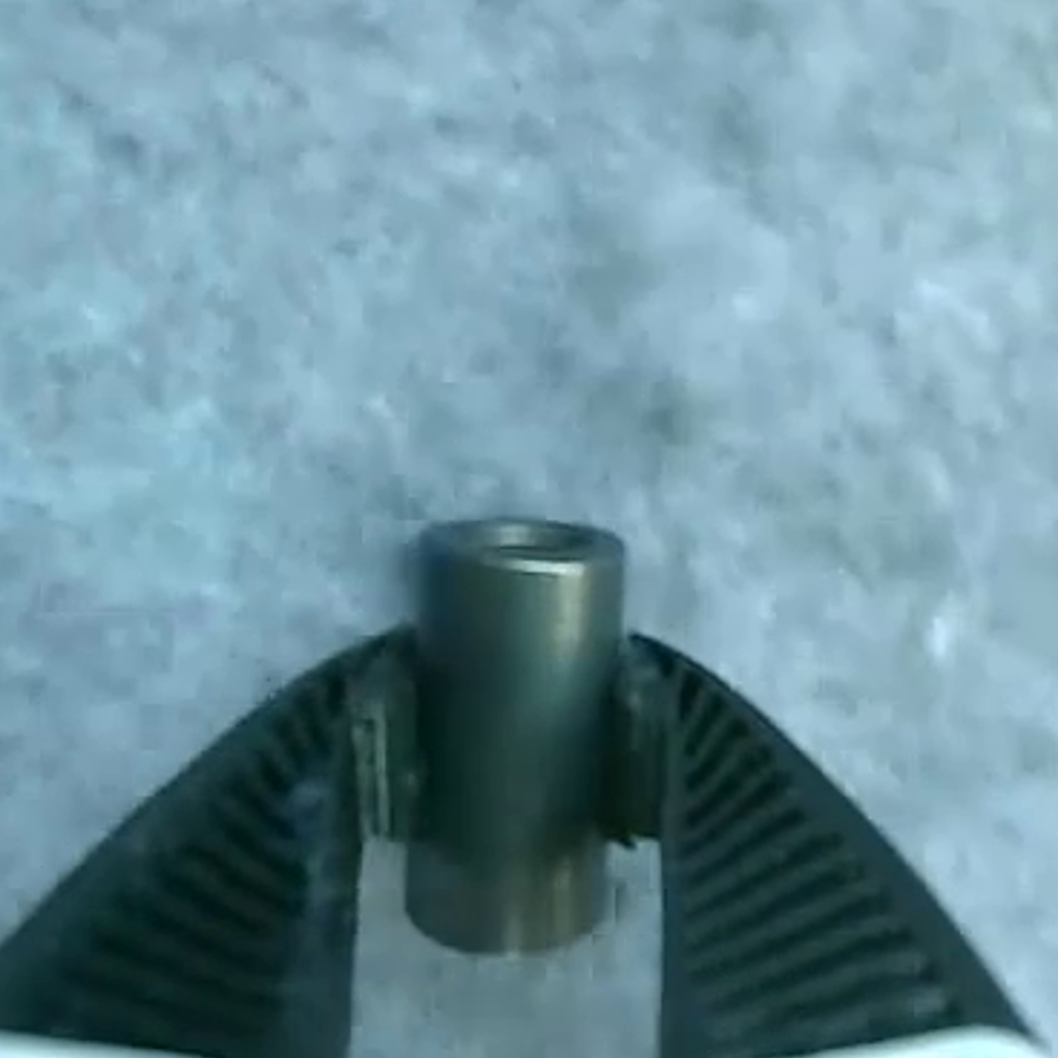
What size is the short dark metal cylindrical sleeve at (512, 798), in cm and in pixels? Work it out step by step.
True span ≈ 3.8 cm
Edges: (507, 954), (523, 523)
Span in pixels = √((523 - 507)² + (954 - 523)²) = 431 px
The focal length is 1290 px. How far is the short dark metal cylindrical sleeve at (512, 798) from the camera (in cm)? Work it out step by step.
Distance = focal length × true span / span in pixels = 1290 × 3.8 / 431 = 11.4 cm
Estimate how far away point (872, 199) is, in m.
0.120
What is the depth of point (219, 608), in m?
0.124
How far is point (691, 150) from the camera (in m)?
0.119
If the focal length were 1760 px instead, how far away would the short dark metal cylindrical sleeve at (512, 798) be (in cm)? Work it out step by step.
Distance = focal length × true span / span in pixels = 1760 × 3.8 / 431 = 15.5 cm
